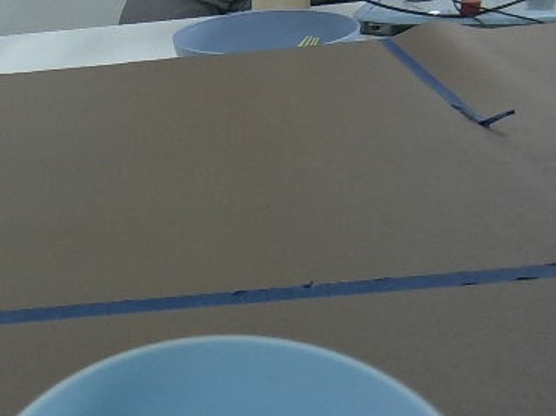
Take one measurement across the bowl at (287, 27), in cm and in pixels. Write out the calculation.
Physical size ≈ 19.9 cm
Edge pixels: (173, 38), (357, 21)
Apparent size = √((357 - 173)² + (38 - 21)²) = 185 px
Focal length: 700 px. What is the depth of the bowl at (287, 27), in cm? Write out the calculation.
Depth = focal length · physical size / apparent size = 700 · 19.9 / 185 = 75.3 cm
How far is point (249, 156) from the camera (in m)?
0.430
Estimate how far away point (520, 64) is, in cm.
54.2
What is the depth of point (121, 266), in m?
0.327
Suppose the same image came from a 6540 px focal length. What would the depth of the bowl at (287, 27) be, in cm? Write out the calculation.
Depth = focal length · physical size / apparent size = 6540 · 19.9 / 185 = 703.5 cm
